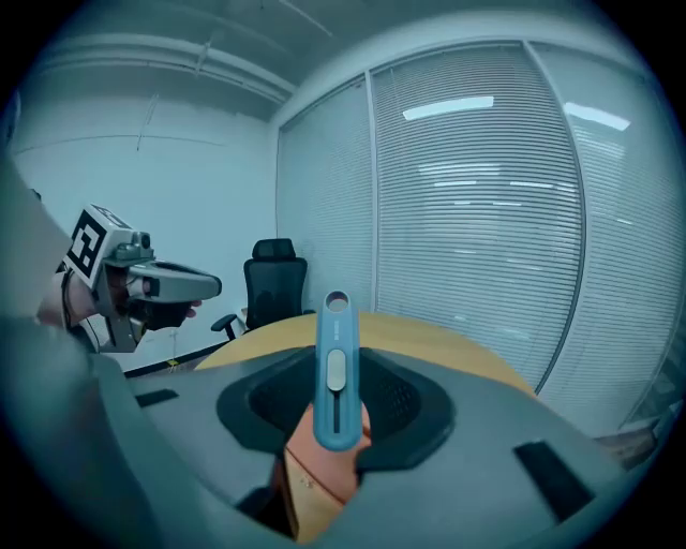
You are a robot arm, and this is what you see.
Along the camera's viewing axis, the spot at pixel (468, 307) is 26.4 in out.
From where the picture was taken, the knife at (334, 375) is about 3.7 in away.
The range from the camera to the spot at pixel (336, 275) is 46.1 in.
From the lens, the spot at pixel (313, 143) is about 44.1 in away.
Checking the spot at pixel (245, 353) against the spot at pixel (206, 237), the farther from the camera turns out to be the spot at pixel (206, 237).
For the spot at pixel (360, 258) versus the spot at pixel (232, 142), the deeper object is the spot at pixel (232, 142).
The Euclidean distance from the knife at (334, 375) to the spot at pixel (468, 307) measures 33.7 in.
